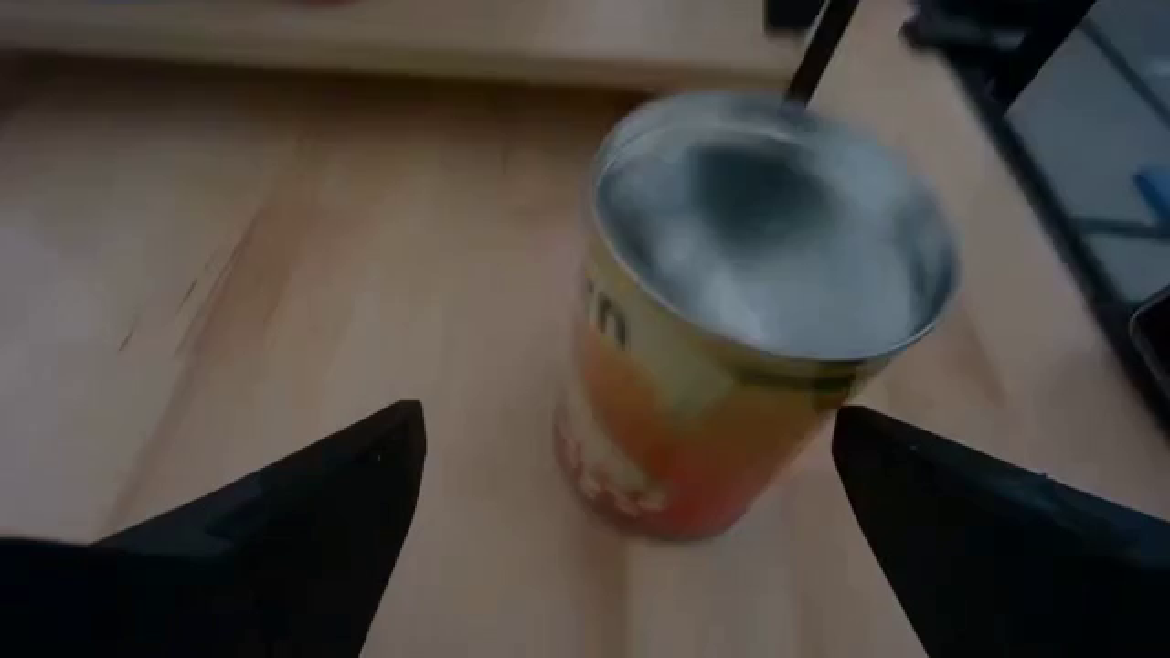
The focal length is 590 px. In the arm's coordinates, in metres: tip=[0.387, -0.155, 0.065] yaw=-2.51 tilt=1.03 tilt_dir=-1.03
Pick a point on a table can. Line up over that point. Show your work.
Table can: at (770, 271)
Going straight down, the gripper lands at: (593, 558)
Gap right in the image: about 0.020 m
Gap up in the image: about 0.022 m
Image right, in the arm's axes = (cos(yaw), sin(yaw)) = (cos(-2.51), sin(-2.51)) = (-0.807, -0.590)
Image up, in the arm's axes = (-sin(yaw), cos(yaw)) = (0.590, -0.807)
Move = gap right * image right + gap up * image up = 0.020 * (-0.807, -0.590) + 0.022 * (0.590, -0.807) = (-0.003, -0.030) m
New position = tip + move = (0.387, -0.155) + (-0.003, -0.030) = (0.384, -0.185) m
Length of the move = sqrt((-0.003)^2 + (-0.030)^2) = 0.030 m
Lined up before moving (within 0.02 m)? 0.030 >= 0.02, so no
